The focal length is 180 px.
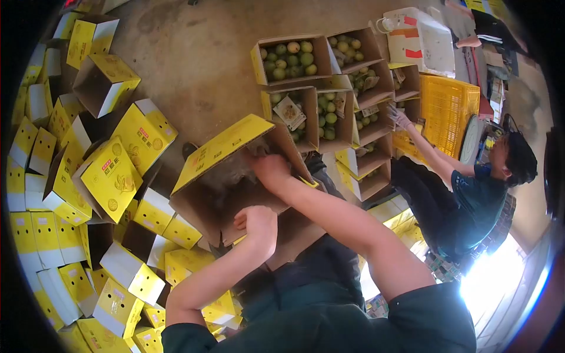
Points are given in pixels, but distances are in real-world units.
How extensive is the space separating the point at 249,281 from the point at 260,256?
20.8 cm

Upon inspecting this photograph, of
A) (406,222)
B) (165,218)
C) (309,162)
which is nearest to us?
(165,218)

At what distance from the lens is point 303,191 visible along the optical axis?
15.30 inches

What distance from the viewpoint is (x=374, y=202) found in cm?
129.4

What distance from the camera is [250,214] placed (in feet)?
1.173

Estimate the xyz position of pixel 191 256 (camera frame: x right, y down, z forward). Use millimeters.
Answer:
(-477, 432, 777)

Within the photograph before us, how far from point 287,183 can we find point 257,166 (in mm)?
90

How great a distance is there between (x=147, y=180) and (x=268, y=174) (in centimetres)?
81.1

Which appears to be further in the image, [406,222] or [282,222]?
[406,222]

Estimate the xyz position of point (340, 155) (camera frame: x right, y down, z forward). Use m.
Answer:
(0.346, -0.106, 1.061)

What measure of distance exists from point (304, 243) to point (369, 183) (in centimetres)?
76.0

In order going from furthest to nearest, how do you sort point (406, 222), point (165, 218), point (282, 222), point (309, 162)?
point (406, 222), point (309, 162), point (165, 218), point (282, 222)

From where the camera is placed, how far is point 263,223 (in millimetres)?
343

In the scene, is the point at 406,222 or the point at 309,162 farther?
the point at 406,222

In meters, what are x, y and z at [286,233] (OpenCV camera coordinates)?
(0.011, 0.214, 0.619)

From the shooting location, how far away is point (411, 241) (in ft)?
4.259

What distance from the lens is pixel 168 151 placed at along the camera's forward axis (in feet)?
2.683

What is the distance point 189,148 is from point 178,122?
0.156 meters

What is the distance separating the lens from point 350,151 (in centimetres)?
88.3

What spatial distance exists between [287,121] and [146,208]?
0.800 m

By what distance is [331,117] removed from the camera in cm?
84.0

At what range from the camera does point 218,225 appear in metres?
0.459
